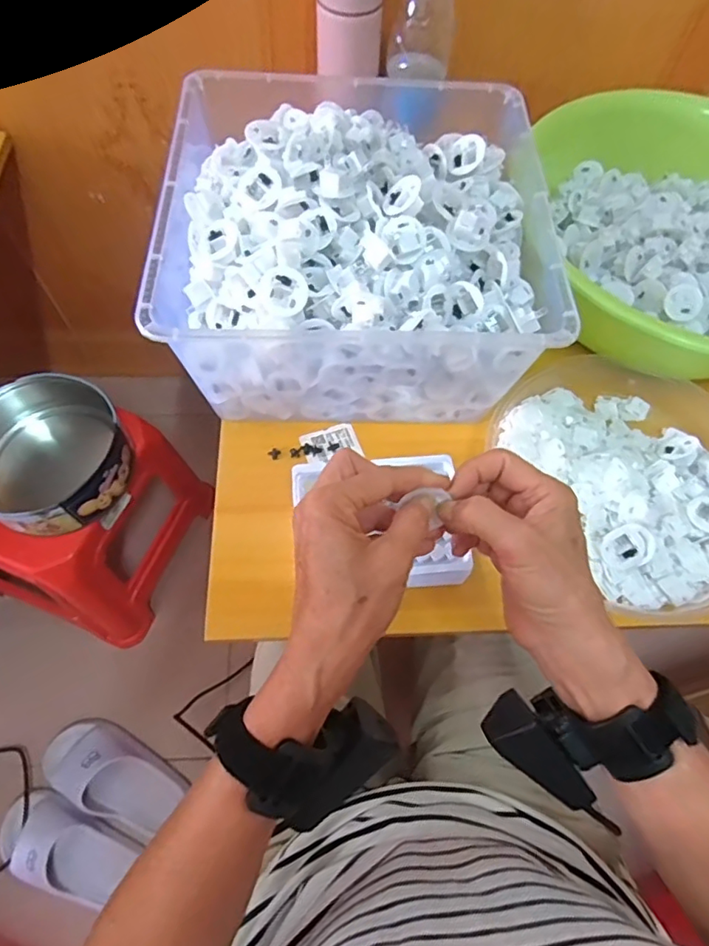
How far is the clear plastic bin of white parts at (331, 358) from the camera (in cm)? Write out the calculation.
Edges: (135, 311), (578, 311)
True size ≈ 38.5 cm
Size in pixels = 578 - 135 = 443 px
Focal length ≈ 550 px
Depth = focal length · true size / size in pixels = 550 · 38.5 / 443 = 47.8 cm
